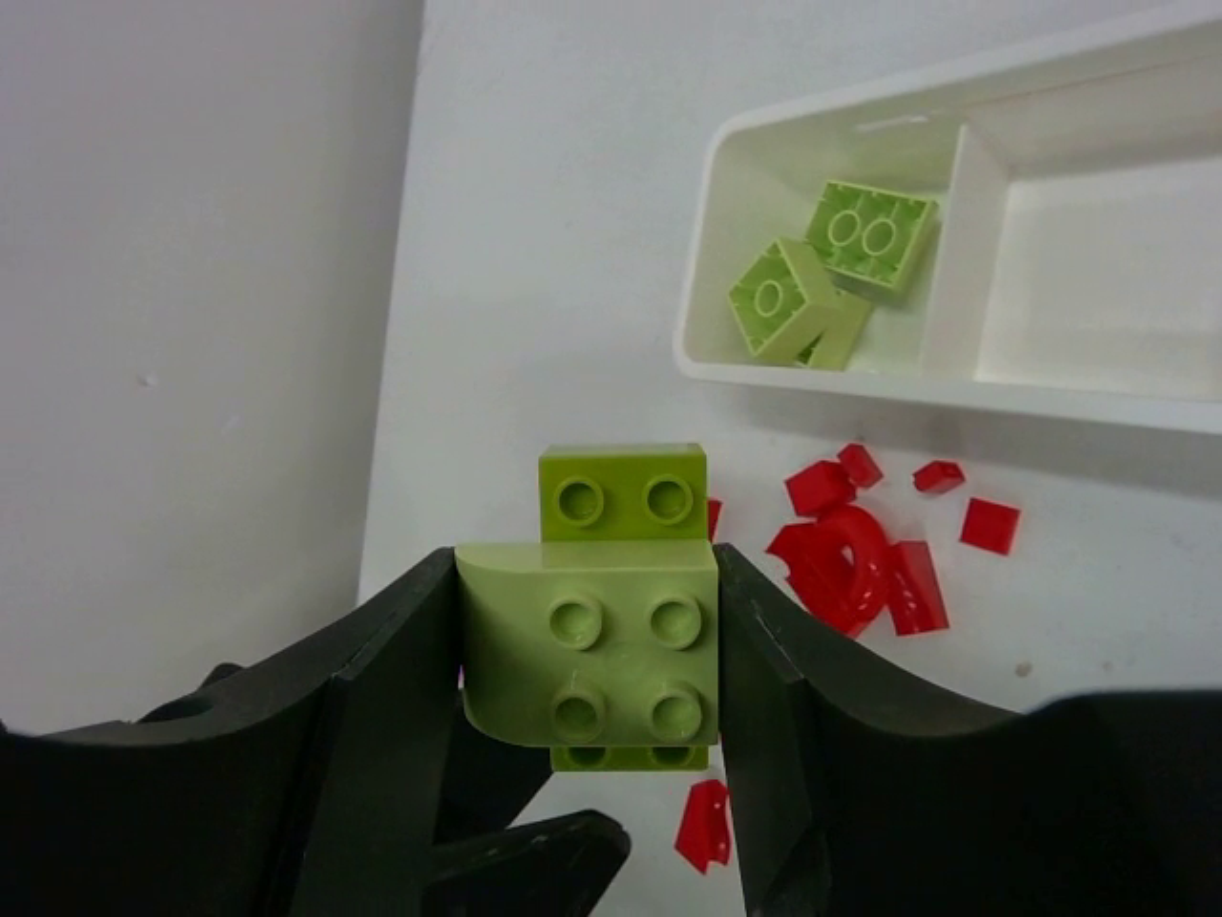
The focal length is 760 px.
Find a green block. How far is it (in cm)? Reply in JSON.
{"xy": [587, 635], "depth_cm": 12.6}
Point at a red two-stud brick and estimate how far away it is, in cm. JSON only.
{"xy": [990, 524], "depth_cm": 25.1}
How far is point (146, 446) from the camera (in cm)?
60.3
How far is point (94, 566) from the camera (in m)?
0.59
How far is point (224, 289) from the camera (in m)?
0.63
